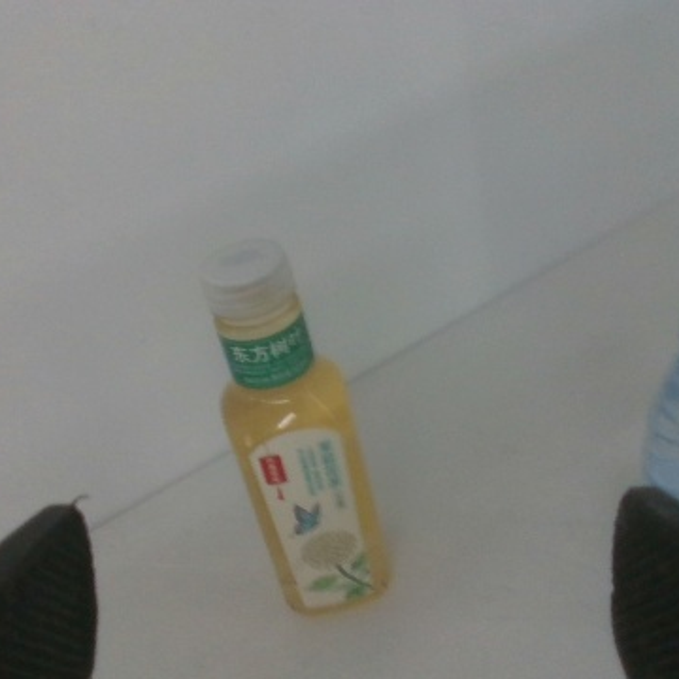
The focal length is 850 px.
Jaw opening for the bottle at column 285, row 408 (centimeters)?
5.6 cm
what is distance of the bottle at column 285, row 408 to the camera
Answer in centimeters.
38.1 cm
